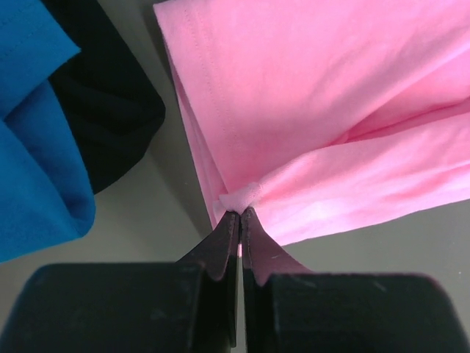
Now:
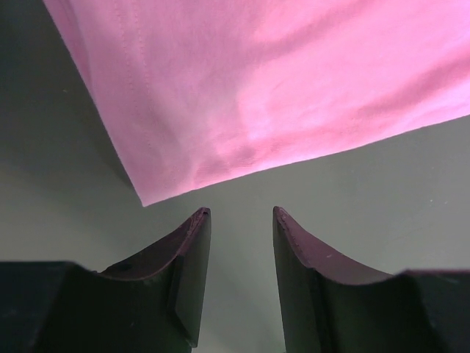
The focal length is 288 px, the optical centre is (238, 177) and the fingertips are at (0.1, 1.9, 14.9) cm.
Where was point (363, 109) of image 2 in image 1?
[388, 197]
